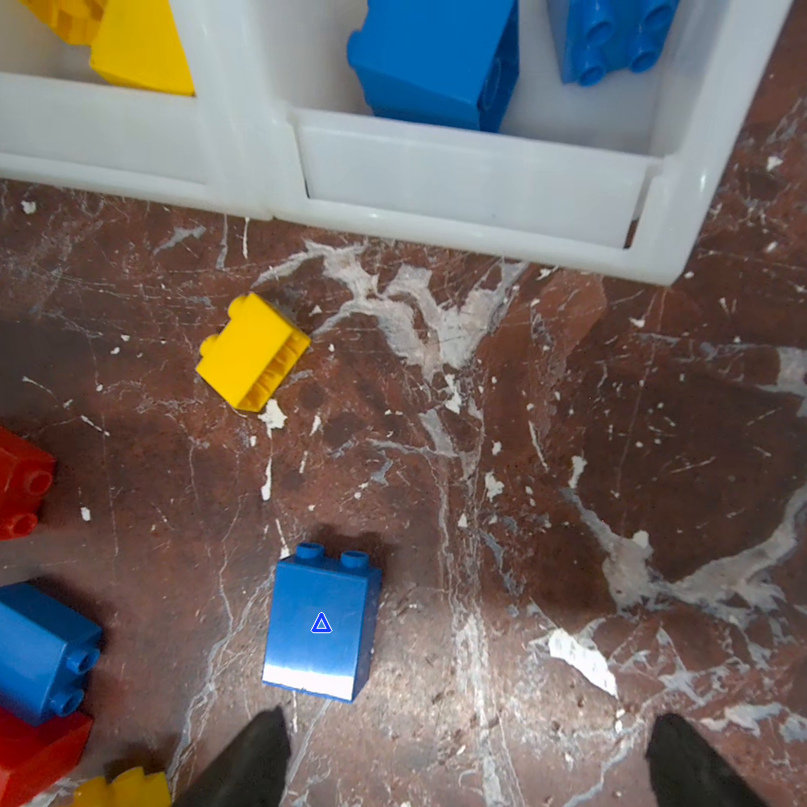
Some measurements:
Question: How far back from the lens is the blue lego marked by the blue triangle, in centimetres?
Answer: Roughly 16.2 centimetres

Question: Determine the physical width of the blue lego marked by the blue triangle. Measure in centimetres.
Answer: Roughly 3.4 centimetres

